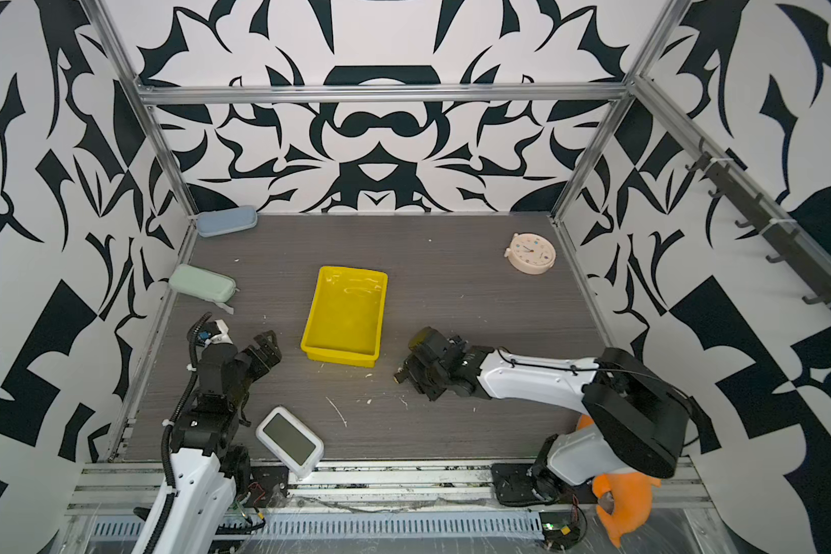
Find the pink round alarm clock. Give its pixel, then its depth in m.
(529, 254), 1.100 m
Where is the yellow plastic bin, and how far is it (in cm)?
(345, 323), 97.3 cm
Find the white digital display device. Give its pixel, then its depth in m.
(301, 452), 0.757 m
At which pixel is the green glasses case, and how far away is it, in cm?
(190, 280), 104.1 cm
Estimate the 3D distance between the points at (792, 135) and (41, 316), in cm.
127.8
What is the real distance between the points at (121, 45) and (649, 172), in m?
1.246
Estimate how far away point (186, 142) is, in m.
1.069
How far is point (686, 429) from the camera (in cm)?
46.0
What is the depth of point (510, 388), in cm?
58.6
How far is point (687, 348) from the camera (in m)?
0.755
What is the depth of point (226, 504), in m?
0.629
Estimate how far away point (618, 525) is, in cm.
69.0
